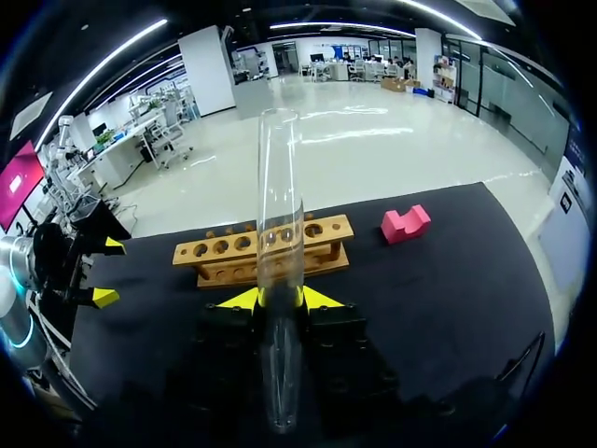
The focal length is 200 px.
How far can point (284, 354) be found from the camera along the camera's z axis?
0.285 feet

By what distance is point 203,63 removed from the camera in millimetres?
3270

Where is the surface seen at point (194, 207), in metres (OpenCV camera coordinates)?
(-0.879, -0.095, 1.737)

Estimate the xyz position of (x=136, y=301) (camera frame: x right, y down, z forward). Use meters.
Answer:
(-0.290, 0.161, 0.273)

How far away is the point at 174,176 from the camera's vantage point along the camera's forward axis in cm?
226.6

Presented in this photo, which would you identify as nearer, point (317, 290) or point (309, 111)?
point (317, 290)

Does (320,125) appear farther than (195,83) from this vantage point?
No

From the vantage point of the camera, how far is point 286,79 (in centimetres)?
504.6

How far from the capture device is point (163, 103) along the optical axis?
123.42 inches

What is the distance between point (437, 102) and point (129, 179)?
756.3 cm

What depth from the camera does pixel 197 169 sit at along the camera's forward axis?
2.287 metres

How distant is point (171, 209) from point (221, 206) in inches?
24.09

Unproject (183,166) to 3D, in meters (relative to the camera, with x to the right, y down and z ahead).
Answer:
(-1.453, -0.717, 2.438)

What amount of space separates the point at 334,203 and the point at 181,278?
1.372 meters

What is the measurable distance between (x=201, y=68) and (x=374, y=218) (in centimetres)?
511.2

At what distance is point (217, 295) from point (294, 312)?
223 mm

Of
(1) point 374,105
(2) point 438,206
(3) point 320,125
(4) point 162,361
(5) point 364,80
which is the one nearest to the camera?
(4) point 162,361

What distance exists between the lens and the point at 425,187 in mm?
1528

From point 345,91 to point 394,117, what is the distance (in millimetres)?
1876

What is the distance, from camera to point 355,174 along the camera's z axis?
1781 millimetres

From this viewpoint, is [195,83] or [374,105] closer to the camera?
[374,105]

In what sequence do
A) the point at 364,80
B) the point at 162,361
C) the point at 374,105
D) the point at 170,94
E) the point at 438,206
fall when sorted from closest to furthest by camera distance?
the point at 162,361 → the point at 438,206 → the point at 374,105 → the point at 170,94 → the point at 364,80

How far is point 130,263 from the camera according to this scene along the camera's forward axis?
1.114ft
